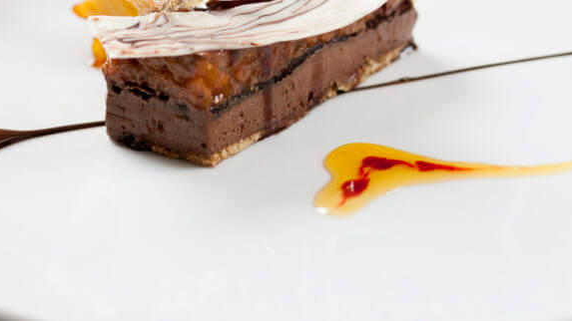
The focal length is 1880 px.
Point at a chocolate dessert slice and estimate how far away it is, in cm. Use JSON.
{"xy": [257, 76], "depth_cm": 52.5}
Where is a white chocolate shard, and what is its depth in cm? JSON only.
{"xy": [250, 19], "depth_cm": 52.1}
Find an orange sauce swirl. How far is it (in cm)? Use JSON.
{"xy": [415, 168], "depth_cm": 50.7}
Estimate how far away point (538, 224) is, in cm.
47.7
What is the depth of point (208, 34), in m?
0.51
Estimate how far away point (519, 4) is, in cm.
58.6
